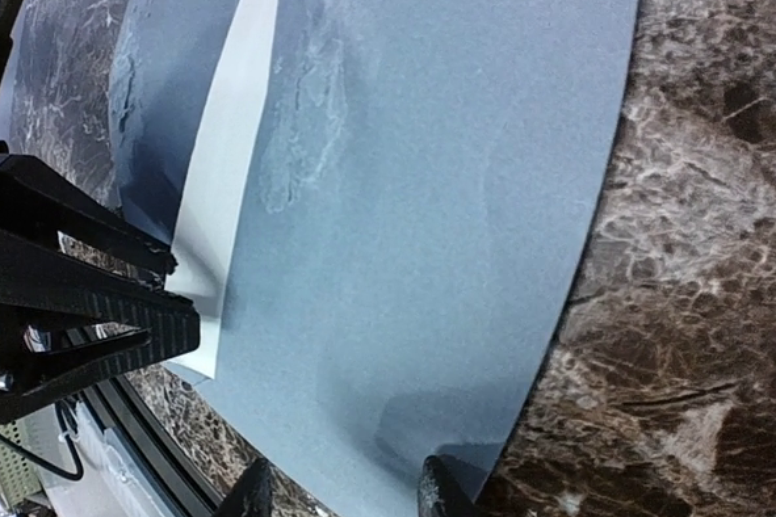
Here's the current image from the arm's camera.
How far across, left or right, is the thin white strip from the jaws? left 1.5 in
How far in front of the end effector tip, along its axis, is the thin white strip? 2.7 in
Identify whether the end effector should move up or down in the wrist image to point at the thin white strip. up
